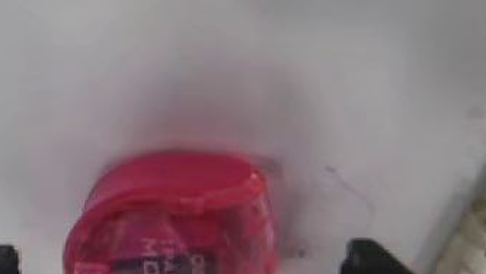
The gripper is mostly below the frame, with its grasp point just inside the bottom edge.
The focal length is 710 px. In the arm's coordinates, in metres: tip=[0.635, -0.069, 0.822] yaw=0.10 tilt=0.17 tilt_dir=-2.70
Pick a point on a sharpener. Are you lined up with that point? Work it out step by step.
Sharpener: at (173, 251)
Spot straight below the gripper: (185, 223)
Gap right in the image: about -0.003 m
Gap up in the image: about -0.006 m
Image right, in the arm's axes = (cos(yaw), sin(yaw)) = (cos(0.10), sin(0.10)) = (0.995, 0.100)
Image up, in the arm's axes = (-sin(yaw), cos(yaw)) = (-0.100, 0.995)
Move = gap right * image right + gap up * image up = -0.003 * (0.995, 0.100) + (-0.006) * (-0.100, 0.995) = (-0.002, -0.006) m
Goal = tip + move = (0.635, -0.069) + (-0.002, -0.006) = (0.633, -0.075) m
Length of the move = sqrt((-0.002)^2 + (-0.006)^2) = 0.006 m
Lined up (within 0.02 m)? 0.006 < 0.02, so yes
